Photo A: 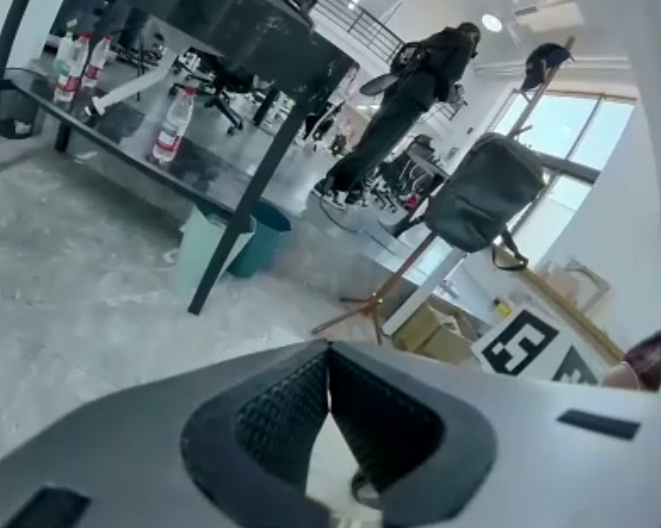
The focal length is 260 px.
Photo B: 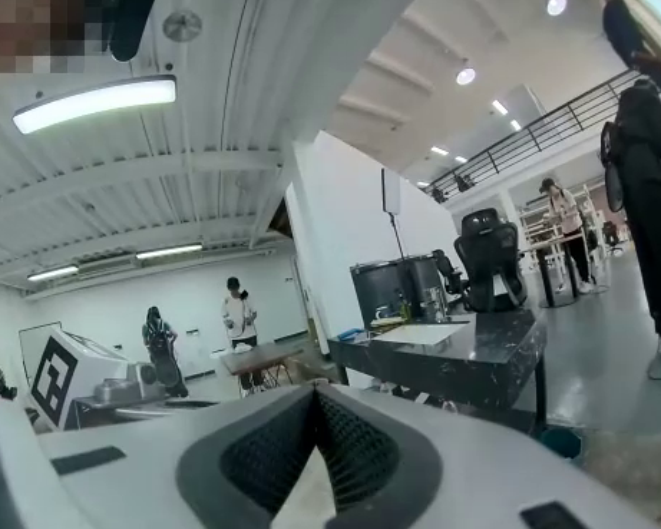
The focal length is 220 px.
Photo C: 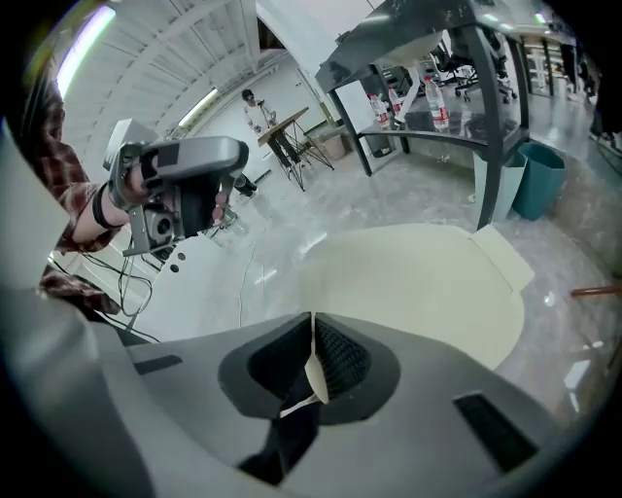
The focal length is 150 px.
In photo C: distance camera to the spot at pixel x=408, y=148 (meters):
1.04
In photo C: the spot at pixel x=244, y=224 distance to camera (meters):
2.32
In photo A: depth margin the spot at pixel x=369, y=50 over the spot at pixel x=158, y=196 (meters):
3.63
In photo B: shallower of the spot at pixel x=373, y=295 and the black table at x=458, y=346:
black table at x=458, y=346
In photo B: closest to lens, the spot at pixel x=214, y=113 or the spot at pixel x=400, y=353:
spot at pixel x=400, y=353
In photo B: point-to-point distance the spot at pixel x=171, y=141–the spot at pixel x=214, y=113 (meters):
0.53
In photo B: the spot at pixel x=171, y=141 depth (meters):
1.71
